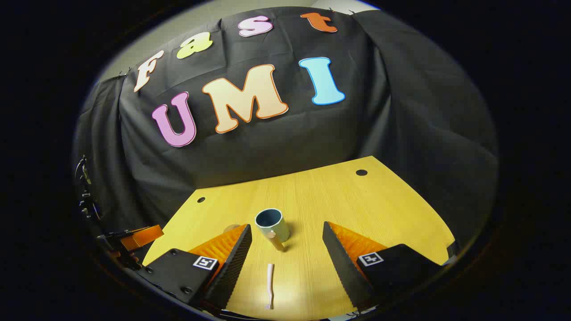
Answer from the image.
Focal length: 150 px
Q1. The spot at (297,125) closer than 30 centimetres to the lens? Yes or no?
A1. no

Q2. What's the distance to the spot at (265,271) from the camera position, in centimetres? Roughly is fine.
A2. 27 centimetres

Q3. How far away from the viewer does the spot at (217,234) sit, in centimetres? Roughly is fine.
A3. 43 centimetres

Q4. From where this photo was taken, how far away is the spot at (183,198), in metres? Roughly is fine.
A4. 0.79 metres

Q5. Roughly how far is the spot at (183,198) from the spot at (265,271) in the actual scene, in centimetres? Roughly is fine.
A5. 84 centimetres

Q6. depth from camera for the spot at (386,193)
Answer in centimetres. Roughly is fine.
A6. 39 centimetres

